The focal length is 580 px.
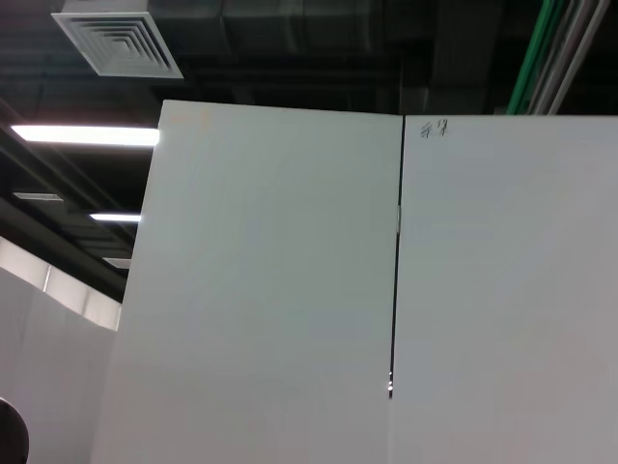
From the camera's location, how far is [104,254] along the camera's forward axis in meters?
6.172

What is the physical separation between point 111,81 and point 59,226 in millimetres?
2585

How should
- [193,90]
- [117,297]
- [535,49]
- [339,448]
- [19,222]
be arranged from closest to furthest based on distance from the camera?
[339,448]
[535,49]
[193,90]
[19,222]
[117,297]

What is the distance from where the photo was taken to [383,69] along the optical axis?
298.2cm

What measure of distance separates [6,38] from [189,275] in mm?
2976

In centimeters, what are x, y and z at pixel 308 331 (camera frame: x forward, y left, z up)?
(79.7, 0.9, -13.3)

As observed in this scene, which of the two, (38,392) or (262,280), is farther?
(38,392)

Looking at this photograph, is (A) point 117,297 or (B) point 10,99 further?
(A) point 117,297

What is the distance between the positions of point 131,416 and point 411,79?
2474mm

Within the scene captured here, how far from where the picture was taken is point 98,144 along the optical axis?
3.890 meters

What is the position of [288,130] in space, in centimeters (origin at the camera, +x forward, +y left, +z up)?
(91.0, 4.2, 16.1)

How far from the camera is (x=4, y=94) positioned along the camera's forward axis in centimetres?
368.6

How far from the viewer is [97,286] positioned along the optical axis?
21.584 ft

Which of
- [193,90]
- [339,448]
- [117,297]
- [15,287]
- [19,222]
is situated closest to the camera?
[339,448]

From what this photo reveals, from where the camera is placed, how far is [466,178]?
859mm

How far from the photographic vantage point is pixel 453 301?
0.797 metres

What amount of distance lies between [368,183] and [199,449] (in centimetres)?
43.3

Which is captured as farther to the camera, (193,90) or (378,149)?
(193,90)

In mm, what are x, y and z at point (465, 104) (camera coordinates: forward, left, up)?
(3003, -769, 658)

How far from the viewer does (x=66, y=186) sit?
4.732 meters

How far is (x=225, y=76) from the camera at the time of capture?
10.322 feet

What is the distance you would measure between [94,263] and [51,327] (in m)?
4.289

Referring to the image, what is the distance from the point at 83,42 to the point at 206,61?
583mm
